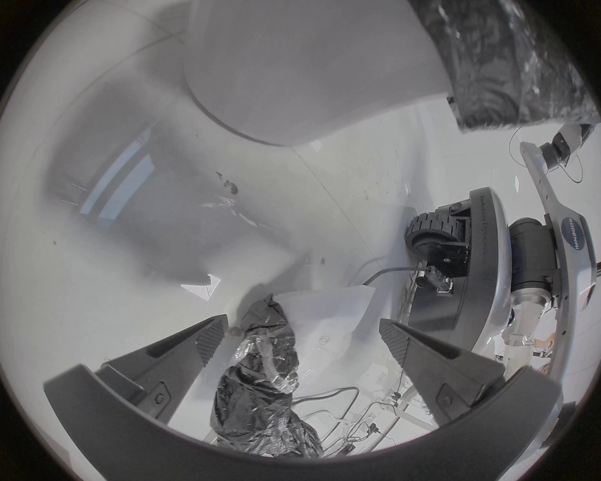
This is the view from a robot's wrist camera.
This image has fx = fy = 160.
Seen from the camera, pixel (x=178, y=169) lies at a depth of 101 mm.
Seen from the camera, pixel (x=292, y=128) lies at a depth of 110 mm.
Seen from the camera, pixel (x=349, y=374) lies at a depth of 275 mm.
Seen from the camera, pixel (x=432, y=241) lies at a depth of 284 mm.
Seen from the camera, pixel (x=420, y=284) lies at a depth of 296 mm.
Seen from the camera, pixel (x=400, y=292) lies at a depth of 391 mm.
